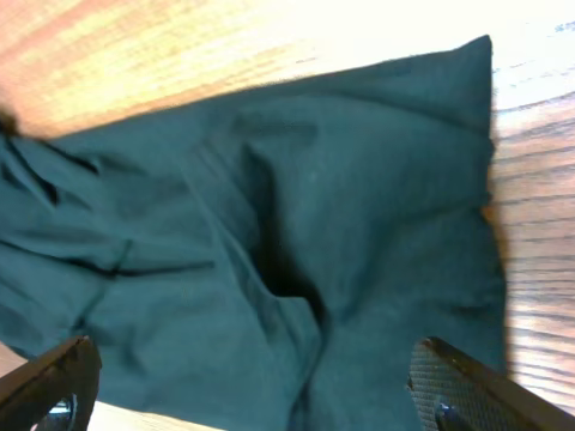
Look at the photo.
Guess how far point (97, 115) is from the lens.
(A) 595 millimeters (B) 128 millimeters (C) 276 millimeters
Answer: (C) 276 millimeters
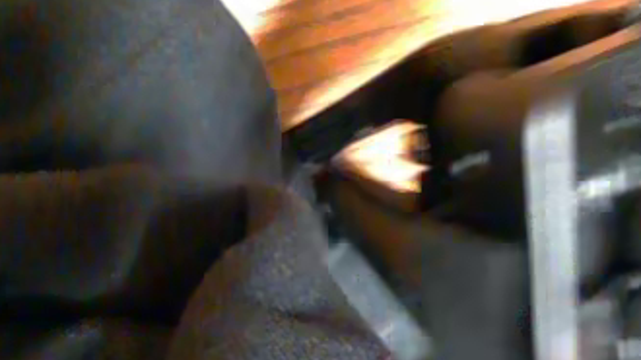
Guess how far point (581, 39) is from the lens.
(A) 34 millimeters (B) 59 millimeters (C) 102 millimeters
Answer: (C) 102 millimeters
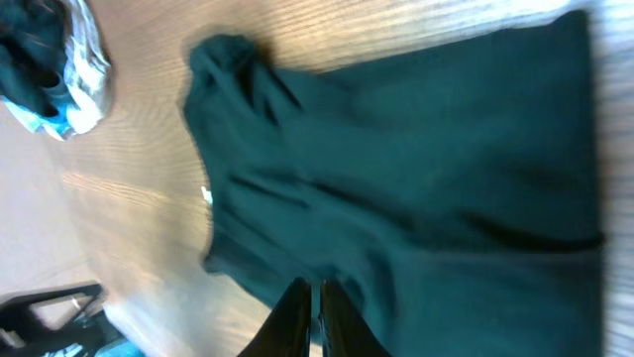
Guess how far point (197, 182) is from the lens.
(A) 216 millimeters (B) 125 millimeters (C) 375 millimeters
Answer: (C) 375 millimeters
